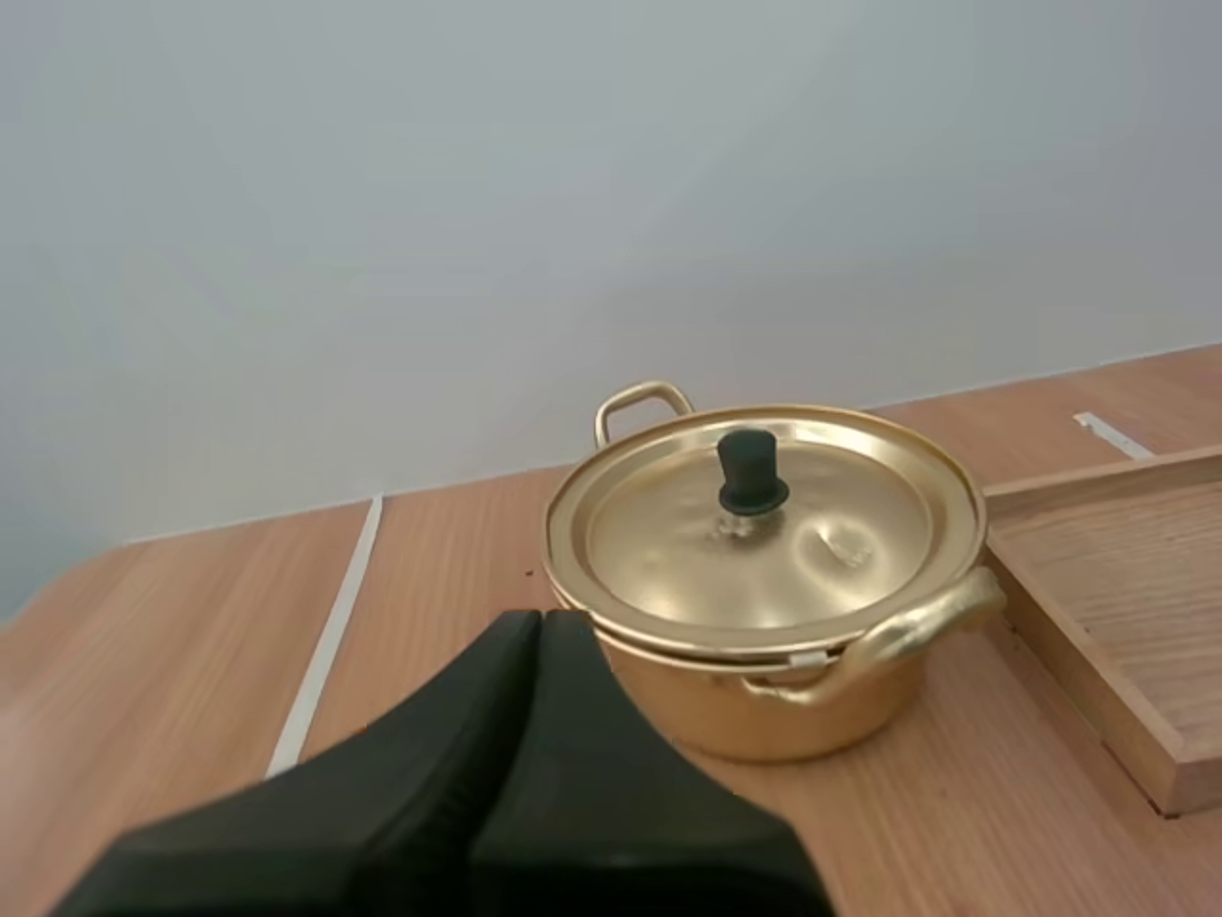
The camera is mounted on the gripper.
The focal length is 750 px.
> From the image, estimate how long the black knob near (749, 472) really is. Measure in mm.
It measures roughly 32 millimetres.
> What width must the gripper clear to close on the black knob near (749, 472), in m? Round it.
Maybe 0.02 metres.
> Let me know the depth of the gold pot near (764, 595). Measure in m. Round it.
About 0.25 metres.
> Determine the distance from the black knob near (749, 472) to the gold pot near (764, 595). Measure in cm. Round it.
Approximately 5 centimetres.
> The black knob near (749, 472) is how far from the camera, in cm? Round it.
Around 28 centimetres.
